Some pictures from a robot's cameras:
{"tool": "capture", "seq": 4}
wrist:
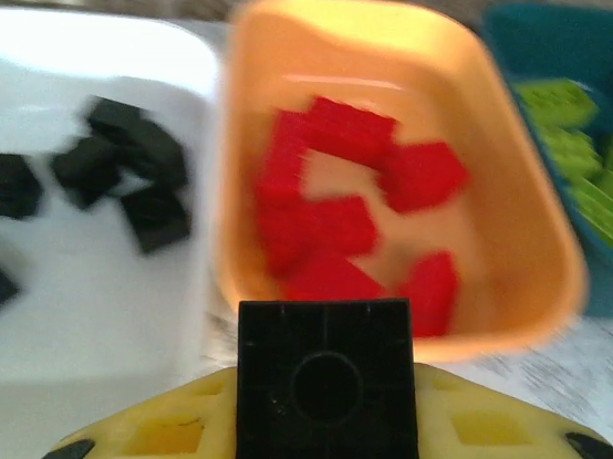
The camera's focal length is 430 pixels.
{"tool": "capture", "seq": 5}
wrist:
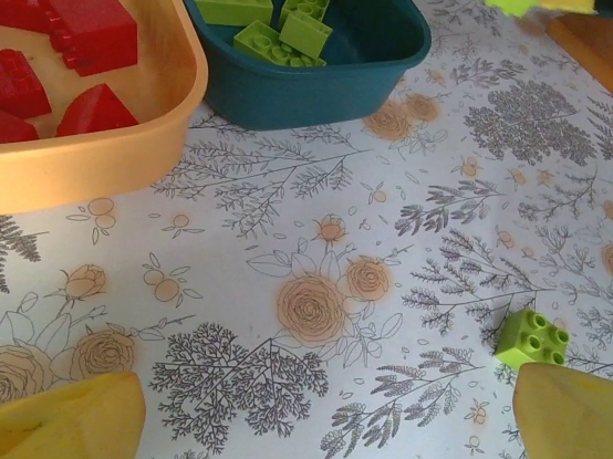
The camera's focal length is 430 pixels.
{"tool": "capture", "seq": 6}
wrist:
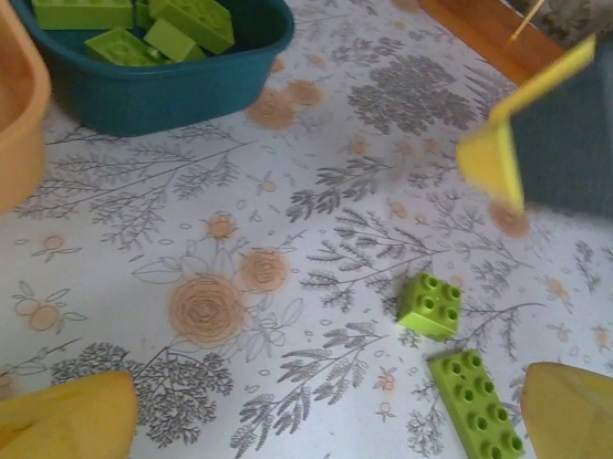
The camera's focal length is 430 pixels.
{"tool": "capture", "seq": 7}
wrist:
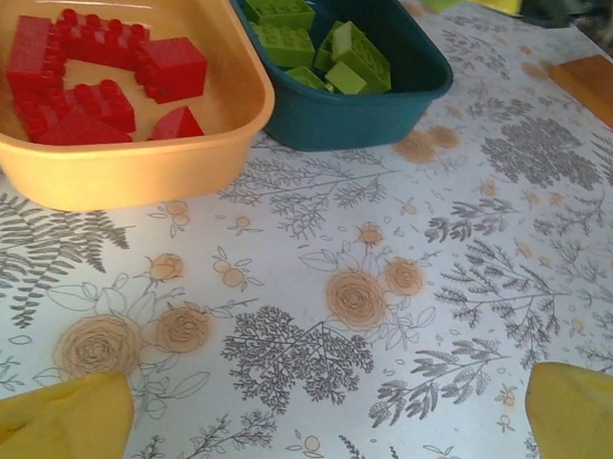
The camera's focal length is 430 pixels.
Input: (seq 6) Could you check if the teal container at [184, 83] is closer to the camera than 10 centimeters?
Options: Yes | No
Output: No
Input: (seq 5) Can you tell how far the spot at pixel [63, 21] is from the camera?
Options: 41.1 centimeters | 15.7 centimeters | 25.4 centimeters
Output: 25.4 centimeters
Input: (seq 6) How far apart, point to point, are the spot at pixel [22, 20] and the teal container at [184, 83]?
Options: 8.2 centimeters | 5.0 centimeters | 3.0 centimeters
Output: 8.2 centimeters
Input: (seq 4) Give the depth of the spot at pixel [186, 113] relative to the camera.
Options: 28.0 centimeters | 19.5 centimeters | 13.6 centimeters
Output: 28.0 centimeters
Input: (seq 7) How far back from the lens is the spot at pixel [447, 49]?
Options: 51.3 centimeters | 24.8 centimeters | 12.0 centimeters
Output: 51.3 centimeters
